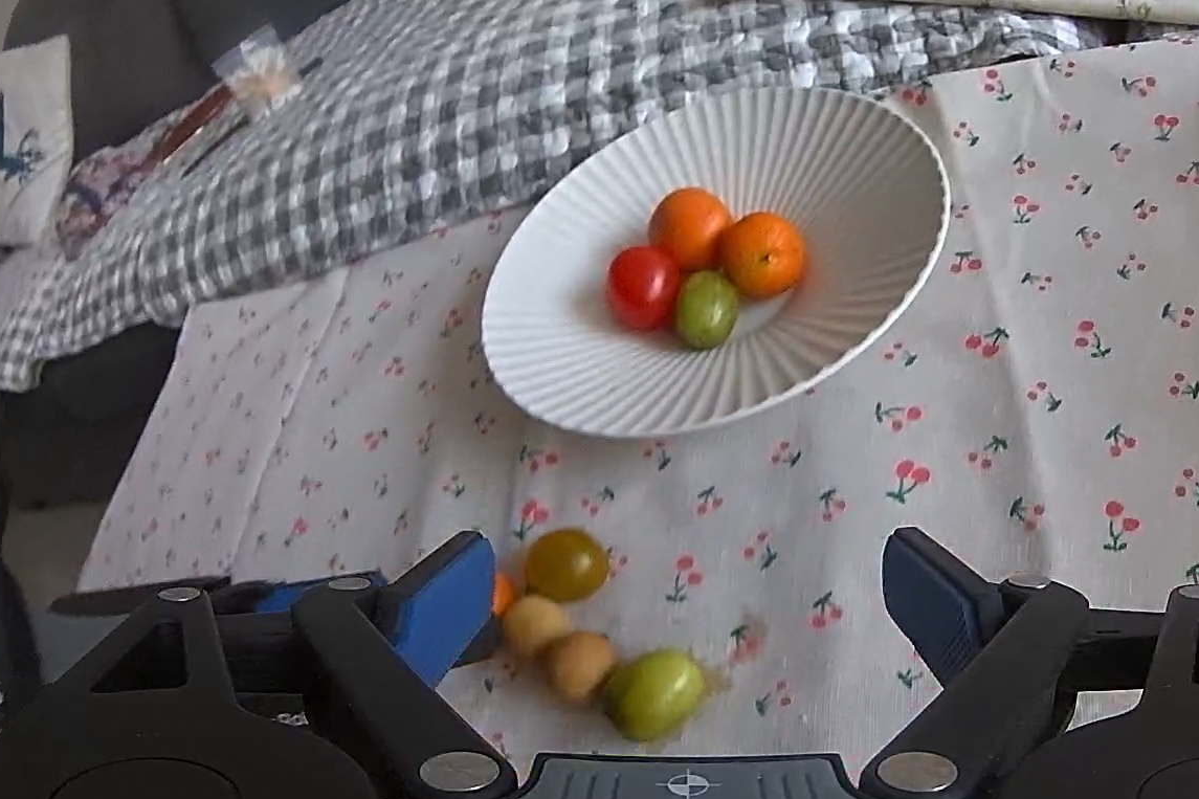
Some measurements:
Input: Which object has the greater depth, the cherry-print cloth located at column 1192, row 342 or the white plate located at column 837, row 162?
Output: the white plate
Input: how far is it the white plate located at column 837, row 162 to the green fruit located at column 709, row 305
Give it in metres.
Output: 0.098 m
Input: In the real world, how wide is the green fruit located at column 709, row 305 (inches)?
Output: 1.1 in
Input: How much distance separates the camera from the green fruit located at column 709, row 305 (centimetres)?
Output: 32.9 cm
